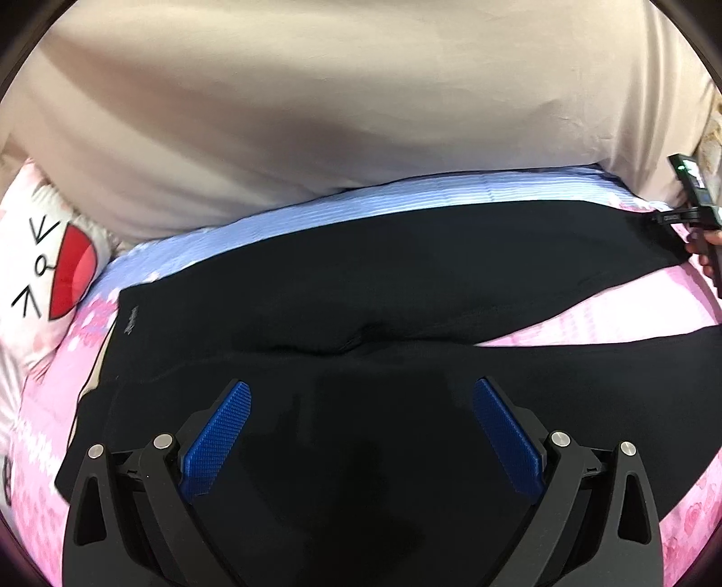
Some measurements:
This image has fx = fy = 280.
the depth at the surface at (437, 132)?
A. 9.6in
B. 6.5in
A. 9.6in
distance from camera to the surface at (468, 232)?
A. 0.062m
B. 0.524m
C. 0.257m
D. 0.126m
C. 0.257m
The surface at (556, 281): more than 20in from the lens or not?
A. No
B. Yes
A. No
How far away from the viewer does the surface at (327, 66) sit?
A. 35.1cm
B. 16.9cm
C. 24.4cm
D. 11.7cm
B. 16.9cm
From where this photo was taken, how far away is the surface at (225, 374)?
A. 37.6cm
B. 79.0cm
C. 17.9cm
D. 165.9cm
C. 17.9cm
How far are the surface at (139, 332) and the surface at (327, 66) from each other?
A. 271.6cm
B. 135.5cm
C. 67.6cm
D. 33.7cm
D. 33.7cm
